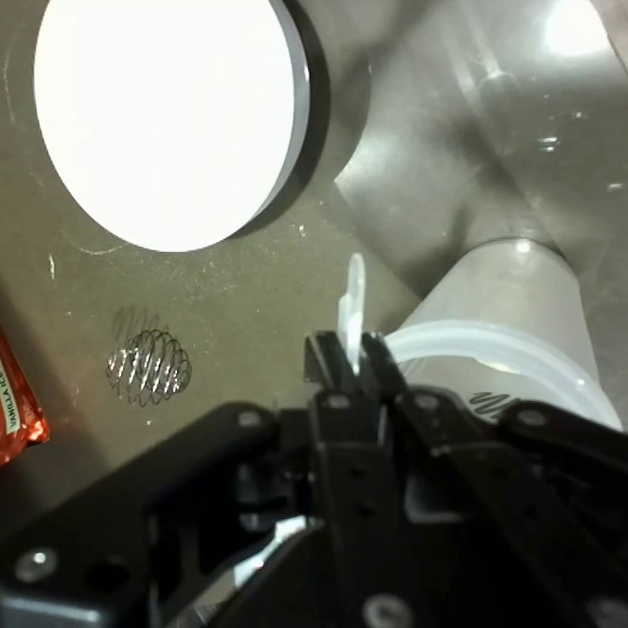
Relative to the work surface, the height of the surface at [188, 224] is 2.9 inches.
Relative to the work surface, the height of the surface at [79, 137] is 2.8 inches.
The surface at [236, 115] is 2.7 inches above the work surface.
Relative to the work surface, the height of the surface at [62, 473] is 0.0 inches.
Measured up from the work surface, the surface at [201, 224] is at 2.8 inches.
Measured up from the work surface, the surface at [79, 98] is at 2.7 inches.
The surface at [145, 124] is 2.7 inches above the work surface.
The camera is 14.7 inches above the work surface.
